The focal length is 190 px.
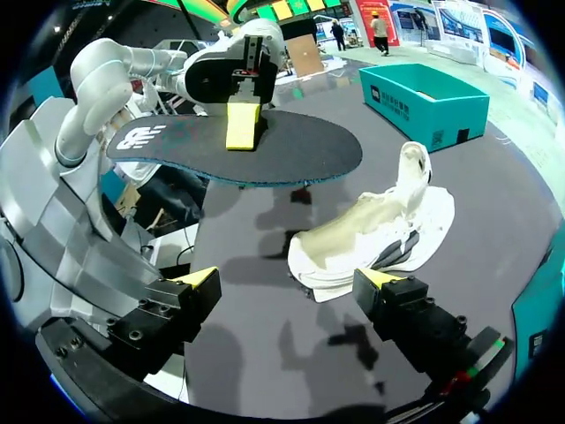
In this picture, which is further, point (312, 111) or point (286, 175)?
point (312, 111)

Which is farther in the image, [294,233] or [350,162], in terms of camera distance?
[294,233]

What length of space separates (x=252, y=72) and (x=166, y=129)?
0.343 feet

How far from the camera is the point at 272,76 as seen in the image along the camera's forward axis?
0.183 meters

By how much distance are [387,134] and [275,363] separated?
1.894 feet

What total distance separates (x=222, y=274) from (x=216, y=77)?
0.345 meters

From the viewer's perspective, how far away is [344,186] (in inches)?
15.12

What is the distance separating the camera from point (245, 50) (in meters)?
0.138

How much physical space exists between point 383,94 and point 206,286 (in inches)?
23.57

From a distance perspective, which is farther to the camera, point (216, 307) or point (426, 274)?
point (216, 307)

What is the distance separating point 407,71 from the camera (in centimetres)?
48.3

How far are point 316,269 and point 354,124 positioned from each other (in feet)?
1.590

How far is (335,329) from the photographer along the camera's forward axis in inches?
8.69

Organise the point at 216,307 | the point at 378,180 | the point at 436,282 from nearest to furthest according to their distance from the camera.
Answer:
the point at 436,282
the point at 216,307
the point at 378,180

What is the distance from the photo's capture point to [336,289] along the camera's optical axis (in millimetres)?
240

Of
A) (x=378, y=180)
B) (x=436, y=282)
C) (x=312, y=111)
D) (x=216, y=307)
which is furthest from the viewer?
(x=312, y=111)

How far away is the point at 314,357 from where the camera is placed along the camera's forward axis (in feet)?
0.657

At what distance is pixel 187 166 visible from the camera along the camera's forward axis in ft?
0.389

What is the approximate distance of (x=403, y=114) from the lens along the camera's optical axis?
382 mm

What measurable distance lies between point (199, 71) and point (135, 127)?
9.5cm

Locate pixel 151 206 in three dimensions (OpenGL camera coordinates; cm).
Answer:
(-146.4, -3.2, -164.6)

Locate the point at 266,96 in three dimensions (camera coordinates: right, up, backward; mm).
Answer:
(-25, 130, -202)

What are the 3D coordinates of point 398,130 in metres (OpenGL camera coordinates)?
(0.321, 0.209, -0.439)
